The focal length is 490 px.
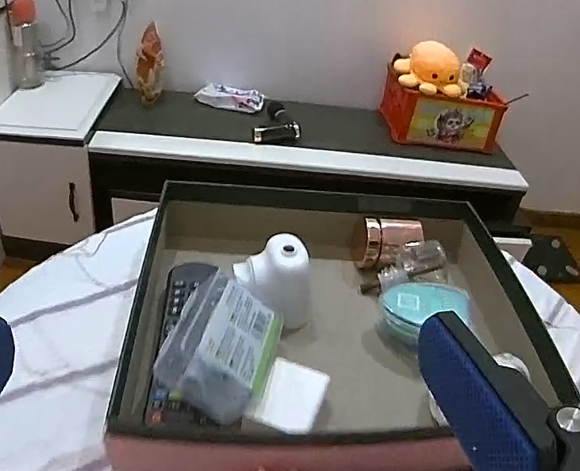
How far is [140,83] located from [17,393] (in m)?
1.163

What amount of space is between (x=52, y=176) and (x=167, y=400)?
3.350 feet

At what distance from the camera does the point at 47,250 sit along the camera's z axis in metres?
1.281

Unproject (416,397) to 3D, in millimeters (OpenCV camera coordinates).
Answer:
(91, 114, 324)

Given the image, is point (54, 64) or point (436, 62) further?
point (54, 64)

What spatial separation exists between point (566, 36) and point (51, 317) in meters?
1.699

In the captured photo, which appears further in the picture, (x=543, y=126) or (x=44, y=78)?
(x=543, y=126)

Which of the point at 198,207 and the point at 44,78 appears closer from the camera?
the point at 198,207

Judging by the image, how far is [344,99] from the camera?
1471mm

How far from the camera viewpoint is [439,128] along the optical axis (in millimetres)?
1315

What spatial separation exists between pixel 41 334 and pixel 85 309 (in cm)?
4.0

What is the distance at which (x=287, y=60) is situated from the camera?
4.521 feet

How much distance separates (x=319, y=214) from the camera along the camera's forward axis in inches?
16.69

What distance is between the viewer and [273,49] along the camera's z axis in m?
1.355

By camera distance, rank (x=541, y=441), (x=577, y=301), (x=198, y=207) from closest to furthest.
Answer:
(x=541, y=441), (x=198, y=207), (x=577, y=301)

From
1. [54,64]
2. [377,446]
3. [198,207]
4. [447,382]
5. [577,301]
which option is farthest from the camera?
[577,301]

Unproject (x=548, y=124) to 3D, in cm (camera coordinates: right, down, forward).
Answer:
(96.0, -36.6, 158.0)

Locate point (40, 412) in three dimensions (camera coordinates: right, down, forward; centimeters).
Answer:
(-15.4, 12.0, 27.1)

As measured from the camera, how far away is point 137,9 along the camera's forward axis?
4.059 feet

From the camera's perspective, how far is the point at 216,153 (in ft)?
3.763

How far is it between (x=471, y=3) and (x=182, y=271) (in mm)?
1344

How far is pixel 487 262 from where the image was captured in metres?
0.399

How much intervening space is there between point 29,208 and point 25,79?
0.382 meters
